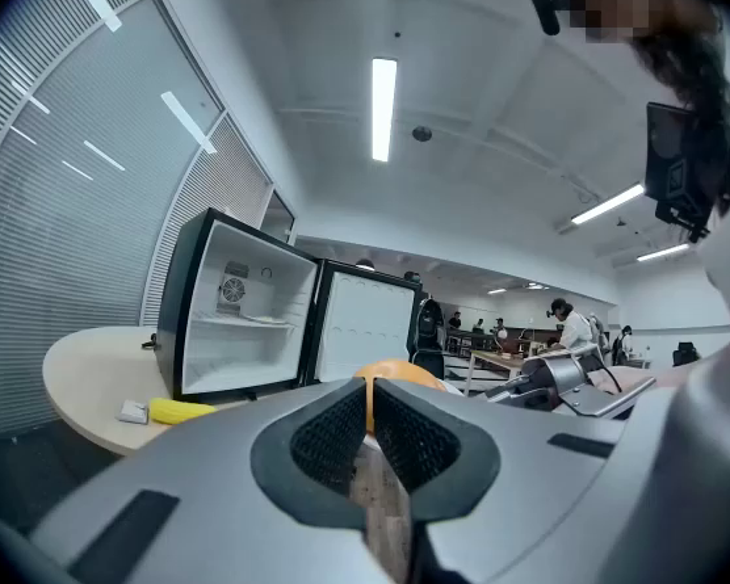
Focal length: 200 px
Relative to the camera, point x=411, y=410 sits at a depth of 7.6 cm.
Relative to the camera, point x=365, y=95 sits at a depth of 172.9 cm.
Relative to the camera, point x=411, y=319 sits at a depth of 75.8 cm.
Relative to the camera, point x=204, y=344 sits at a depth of 52.1 cm.
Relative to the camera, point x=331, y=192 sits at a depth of 302.2 cm.
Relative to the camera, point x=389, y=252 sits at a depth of 303.8 cm.
